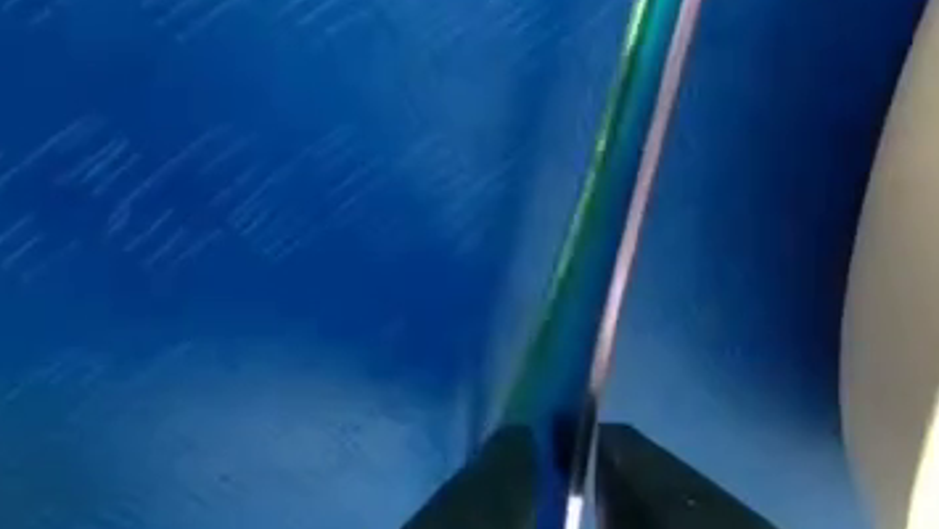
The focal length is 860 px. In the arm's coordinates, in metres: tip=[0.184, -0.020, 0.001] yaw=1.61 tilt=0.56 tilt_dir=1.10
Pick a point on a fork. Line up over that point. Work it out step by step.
Fork: pixel (628, 181)
Where the gripper would land: (513, 396)
Gap right in the picture ≈ 0.016 m
Gap up in the picture ≈ 0.029 m
Picture right, in the arm's axes = (cos(yaw), sin(yaw)) = (cos(1.61), sin(1.61)) = (-0.039, 0.999)
Picture up, in the arm's axes = (-sin(yaw), cos(yaw)) = (-0.999, -0.039)
Move = gap right * picture right + gap up * picture up = 0.016 * (-0.039, 0.999) + 0.029 * (-0.999, -0.039) = (-0.030, 0.015) m
Goal = tip + move = (0.184, -0.020) + (-0.030, 0.015) = (0.154, -0.005) m
Length of the move = sqrt((-0.030)^2 + 0.015^2) = 0.034 m
Already lined up (within 0.02 m)? 0.034 >= 0.02, so no
